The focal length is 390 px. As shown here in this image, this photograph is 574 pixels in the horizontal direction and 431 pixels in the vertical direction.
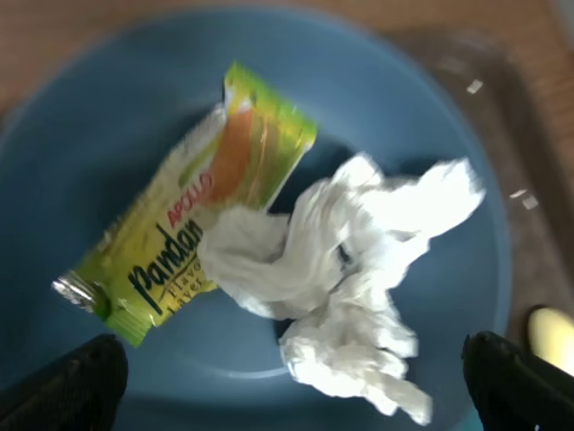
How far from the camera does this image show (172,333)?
0.590ft

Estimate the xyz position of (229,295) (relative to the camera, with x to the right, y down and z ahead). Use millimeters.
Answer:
(-26, 36, 175)

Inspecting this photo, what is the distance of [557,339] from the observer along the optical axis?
20.0cm

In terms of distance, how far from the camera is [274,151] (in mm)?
185

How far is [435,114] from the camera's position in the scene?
0.568ft

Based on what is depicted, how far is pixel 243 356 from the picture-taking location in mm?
182

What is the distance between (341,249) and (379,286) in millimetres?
24

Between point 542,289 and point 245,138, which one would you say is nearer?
point 245,138

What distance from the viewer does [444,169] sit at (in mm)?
172

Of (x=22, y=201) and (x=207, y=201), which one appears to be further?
(x=207, y=201)

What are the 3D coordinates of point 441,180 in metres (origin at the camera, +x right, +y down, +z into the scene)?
(0.069, -0.016, 0.171)

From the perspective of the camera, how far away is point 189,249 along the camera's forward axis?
0.571ft

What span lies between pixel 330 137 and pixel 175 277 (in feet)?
0.34

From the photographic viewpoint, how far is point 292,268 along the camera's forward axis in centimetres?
17.1

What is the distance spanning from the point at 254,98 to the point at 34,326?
133 mm

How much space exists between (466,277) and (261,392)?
0.347 ft

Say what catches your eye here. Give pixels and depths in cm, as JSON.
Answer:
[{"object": "large dark-blue plate", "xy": [52, 169], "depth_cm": 15.5}, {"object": "yellow-green snack wrapper", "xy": [195, 204], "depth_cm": 17.8}]
